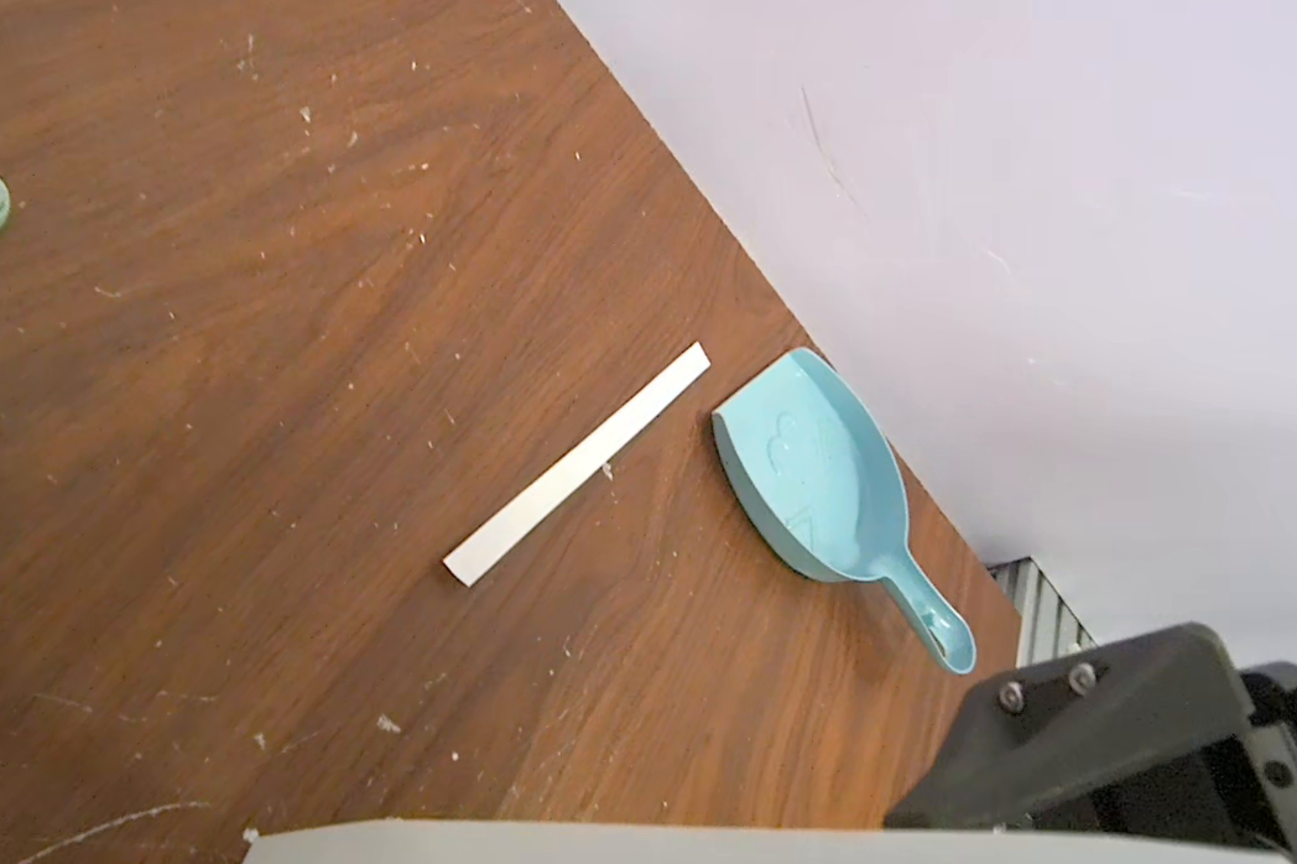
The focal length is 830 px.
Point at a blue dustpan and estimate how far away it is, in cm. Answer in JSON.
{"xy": [821, 474], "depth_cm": 51.7}
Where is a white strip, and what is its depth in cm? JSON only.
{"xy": [577, 467], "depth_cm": 40.2}
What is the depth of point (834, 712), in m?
0.462
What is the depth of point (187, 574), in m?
0.280
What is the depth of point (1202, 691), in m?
0.179
